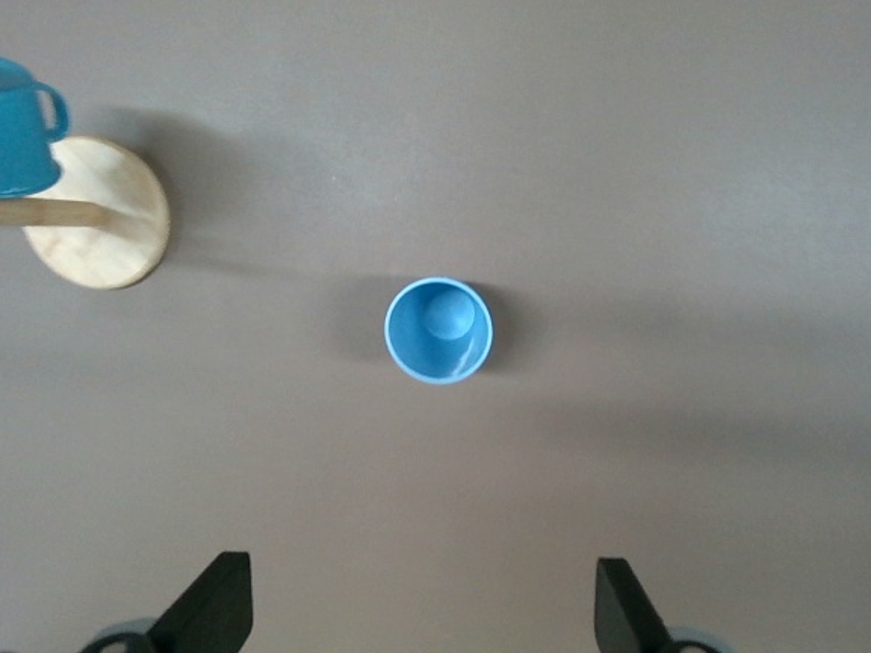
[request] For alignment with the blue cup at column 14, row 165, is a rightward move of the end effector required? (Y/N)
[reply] N.
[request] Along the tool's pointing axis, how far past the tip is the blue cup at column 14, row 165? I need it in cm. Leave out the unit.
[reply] 24.0
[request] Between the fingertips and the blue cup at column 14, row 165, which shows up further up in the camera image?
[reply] The blue cup at column 14, row 165.
